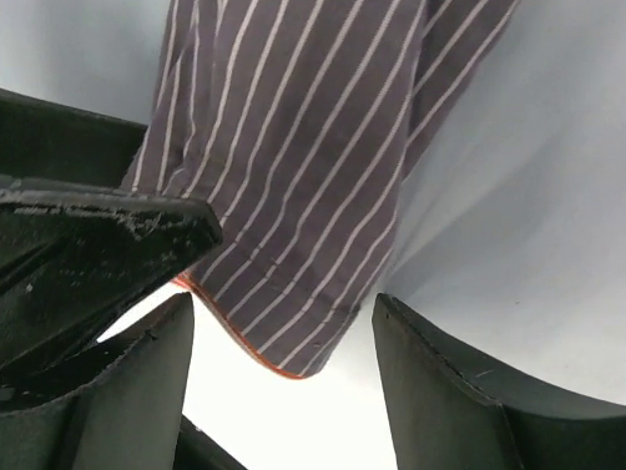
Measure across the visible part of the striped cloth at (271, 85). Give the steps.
Physical span ≈ 8.5 cm
Opposite edges: (167, 31), (415, 160)
Span in the image = √((415 − 167)² + (160 − 31)²) = 280 px
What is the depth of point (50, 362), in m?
0.118
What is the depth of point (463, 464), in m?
0.072
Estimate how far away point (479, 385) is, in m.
0.077
